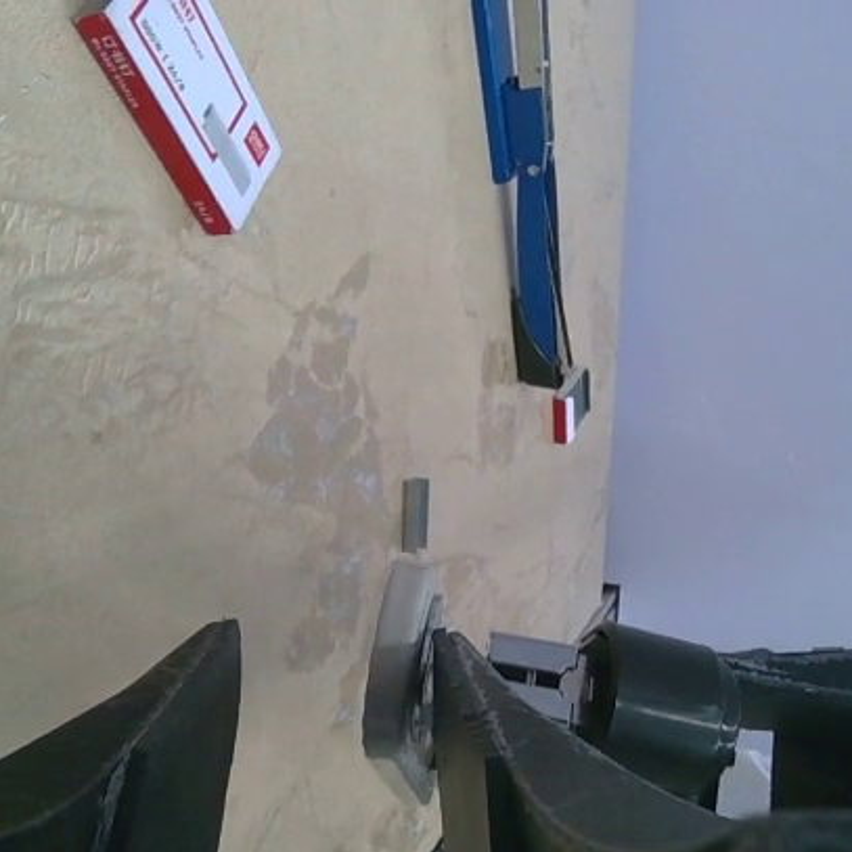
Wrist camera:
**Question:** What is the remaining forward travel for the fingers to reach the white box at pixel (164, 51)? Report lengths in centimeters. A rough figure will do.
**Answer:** 15

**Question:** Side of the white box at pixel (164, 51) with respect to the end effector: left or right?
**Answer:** left

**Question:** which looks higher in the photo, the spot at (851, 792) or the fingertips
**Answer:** the fingertips

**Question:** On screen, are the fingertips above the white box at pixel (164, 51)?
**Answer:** no

